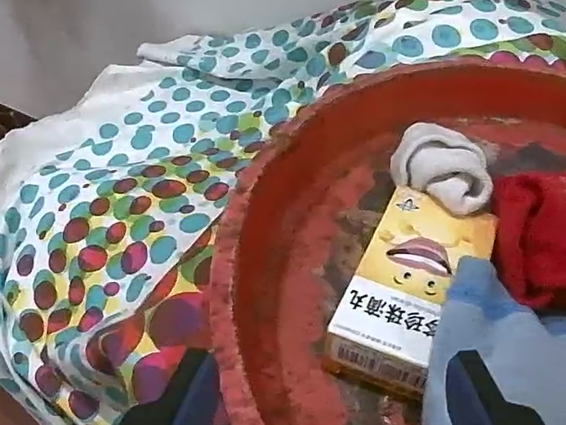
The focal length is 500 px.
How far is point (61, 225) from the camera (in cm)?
37.9
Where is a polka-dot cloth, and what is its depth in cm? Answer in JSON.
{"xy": [144, 182], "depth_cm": 41.0}
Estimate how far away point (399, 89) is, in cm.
29.2
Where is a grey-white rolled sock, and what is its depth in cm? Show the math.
Position in the image: (440, 163)
Edge pixels: (397, 146), (492, 190)
Apparent size = sqrt((492 - 397)^2 + (190 - 146)^2) = 105 px
Actual size ≈ 5.0 cm
Distance = focal length * actual size / apparent size = 500 * 5.0 / 105 = 23.8 cm
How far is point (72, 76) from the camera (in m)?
0.922
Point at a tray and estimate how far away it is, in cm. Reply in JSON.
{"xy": [290, 167], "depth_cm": 24.8}
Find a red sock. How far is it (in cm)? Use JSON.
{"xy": [550, 235], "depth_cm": 18.8}
